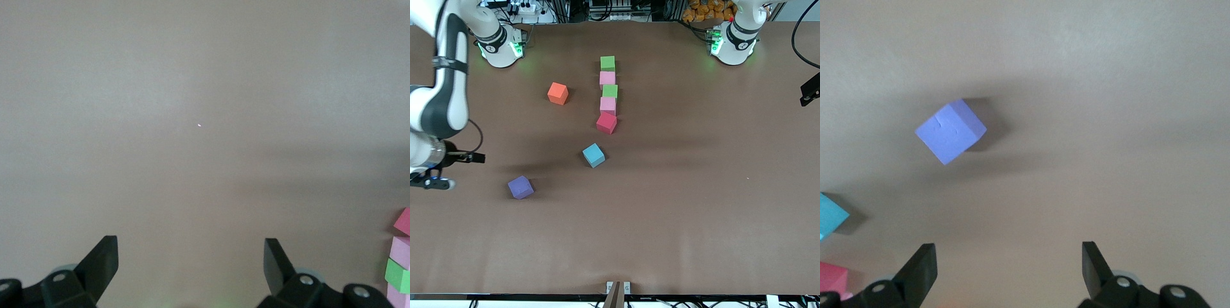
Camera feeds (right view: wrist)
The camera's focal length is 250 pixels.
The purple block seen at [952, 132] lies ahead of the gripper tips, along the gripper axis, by 6.4 inches.
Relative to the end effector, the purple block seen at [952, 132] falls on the left.
